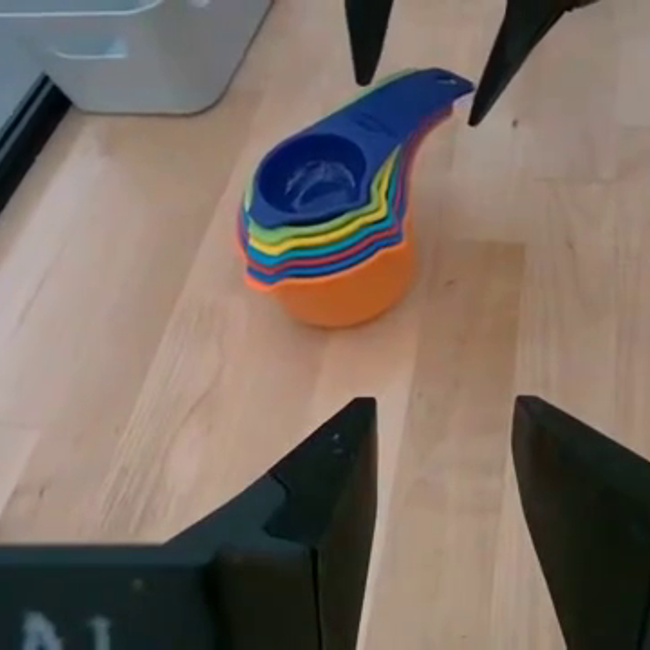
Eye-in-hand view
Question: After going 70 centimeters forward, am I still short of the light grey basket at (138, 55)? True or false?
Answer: False

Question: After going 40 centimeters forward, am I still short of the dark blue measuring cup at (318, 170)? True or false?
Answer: False

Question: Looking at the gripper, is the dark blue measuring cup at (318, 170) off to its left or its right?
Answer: Left

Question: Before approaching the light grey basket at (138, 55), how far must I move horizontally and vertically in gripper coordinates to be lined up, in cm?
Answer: 17.4 centimeters left / 9.4 centimeters up

